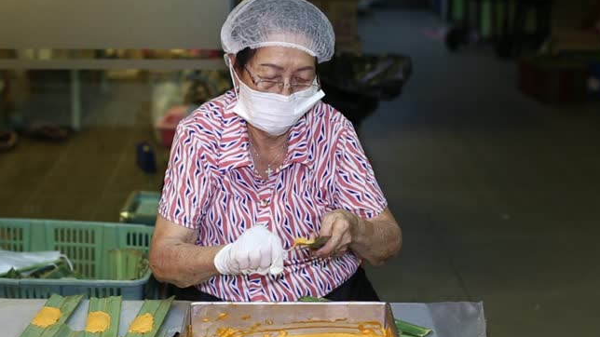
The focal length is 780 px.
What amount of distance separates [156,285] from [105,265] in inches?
14.7

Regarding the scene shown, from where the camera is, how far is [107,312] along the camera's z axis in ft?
5.99

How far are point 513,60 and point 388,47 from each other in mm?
1702

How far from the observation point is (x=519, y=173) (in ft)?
18.6

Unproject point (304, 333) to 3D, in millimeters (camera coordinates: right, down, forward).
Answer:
(9, 372, 1760)

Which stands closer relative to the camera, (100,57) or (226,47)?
(226,47)

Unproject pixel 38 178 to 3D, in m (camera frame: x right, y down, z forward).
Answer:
(-1.76, 0.07, 5.23)

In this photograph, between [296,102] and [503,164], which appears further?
[503,164]

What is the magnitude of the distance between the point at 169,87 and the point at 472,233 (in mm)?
2563

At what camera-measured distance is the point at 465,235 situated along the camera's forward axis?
15.0 feet

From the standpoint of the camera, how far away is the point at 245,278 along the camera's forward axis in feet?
7.06

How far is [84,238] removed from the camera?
9.37ft

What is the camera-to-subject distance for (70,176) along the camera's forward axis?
5276 millimetres

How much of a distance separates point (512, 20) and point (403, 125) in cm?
476

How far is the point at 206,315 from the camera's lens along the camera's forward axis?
172cm

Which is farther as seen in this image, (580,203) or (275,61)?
(580,203)

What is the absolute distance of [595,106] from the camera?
770 cm

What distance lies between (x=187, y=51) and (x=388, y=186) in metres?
2.53

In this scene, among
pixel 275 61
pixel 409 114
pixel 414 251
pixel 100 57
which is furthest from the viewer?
pixel 409 114

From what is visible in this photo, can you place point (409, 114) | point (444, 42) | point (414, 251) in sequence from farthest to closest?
1. point (444, 42)
2. point (409, 114)
3. point (414, 251)

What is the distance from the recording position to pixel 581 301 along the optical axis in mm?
3778

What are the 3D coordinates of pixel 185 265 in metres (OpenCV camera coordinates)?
(-0.29, 0.25, 2.01)

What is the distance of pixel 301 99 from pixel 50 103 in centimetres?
488
